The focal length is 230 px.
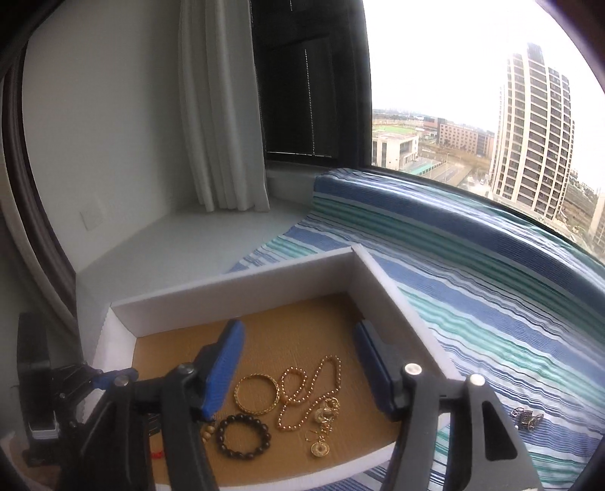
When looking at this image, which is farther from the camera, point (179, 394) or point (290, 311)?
point (290, 311)

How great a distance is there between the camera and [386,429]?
23.5 centimetres

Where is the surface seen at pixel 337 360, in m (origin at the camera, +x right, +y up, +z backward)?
(0.058, -0.152, -0.332)

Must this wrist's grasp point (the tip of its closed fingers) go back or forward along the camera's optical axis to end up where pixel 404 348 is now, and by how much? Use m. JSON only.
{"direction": "forward", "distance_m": 0.151}

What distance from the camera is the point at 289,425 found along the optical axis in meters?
0.256

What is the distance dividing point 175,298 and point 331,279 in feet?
0.897

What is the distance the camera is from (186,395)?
0.209ft

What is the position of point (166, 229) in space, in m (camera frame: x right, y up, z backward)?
(-0.487, 0.115, -0.753)

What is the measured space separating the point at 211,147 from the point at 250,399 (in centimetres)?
73.5

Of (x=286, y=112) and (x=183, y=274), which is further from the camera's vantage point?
(x=286, y=112)

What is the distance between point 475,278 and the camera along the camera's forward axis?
42.8cm

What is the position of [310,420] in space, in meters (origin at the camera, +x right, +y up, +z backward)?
(0.015, -0.215, -0.261)

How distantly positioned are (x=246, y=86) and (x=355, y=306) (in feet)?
2.191

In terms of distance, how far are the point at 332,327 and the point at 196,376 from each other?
32.9 centimetres

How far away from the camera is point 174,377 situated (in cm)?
6.9

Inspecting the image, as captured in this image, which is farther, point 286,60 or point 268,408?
point 286,60

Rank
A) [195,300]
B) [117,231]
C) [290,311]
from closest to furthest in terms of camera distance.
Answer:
[195,300], [290,311], [117,231]

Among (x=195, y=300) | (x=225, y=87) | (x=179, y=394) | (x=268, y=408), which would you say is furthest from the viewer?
(x=225, y=87)

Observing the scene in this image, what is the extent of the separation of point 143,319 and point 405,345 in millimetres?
440

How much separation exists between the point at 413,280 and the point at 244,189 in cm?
58.3

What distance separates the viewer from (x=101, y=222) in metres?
0.630

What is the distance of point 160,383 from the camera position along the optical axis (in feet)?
0.221

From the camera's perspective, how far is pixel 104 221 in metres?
0.641

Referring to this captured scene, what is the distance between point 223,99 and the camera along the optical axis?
54.8 centimetres

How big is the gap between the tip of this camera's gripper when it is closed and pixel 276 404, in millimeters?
228

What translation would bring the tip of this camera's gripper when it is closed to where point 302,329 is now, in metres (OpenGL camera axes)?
(0.004, -0.078, -0.254)

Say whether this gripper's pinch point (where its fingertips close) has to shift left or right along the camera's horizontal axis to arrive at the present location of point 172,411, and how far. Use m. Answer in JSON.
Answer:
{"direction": "left", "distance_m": 0.040}
